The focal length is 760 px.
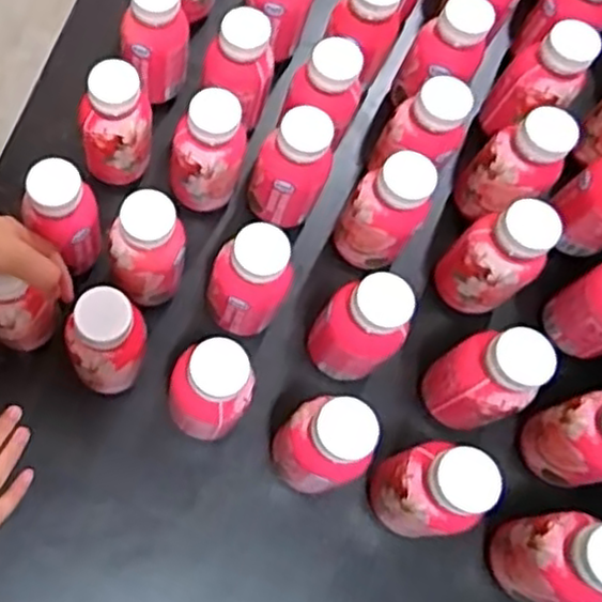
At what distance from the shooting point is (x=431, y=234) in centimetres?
72.1

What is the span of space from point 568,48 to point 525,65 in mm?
36

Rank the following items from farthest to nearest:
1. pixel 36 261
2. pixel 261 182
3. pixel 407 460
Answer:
pixel 261 182, pixel 407 460, pixel 36 261

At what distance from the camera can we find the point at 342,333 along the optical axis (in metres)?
0.56

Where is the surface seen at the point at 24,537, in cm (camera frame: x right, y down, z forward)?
(-21.1, 18.0, 56.1)

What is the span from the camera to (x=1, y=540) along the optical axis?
1.824 feet

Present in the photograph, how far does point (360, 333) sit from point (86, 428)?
0.23m

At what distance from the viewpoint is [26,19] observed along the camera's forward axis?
5.175 feet

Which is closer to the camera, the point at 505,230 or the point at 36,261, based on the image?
the point at 36,261

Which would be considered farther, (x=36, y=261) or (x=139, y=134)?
(x=139, y=134)

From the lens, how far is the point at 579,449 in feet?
1.91

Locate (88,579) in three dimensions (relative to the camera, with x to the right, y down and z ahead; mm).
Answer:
(-161, 208, 565)

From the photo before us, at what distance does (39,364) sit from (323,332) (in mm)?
230

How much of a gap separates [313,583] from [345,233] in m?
0.27

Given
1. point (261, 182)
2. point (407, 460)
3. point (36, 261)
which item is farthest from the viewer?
point (261, 182)

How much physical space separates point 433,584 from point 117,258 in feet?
1.14

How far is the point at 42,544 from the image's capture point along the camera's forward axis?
22.17 inches

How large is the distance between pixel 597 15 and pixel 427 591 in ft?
1.64

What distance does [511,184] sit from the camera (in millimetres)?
651

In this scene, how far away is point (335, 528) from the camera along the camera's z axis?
0.62 meters

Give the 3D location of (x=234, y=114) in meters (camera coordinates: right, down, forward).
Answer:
(-0.051, -0.141, 0.568)

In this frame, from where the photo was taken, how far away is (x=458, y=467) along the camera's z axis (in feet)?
1.70
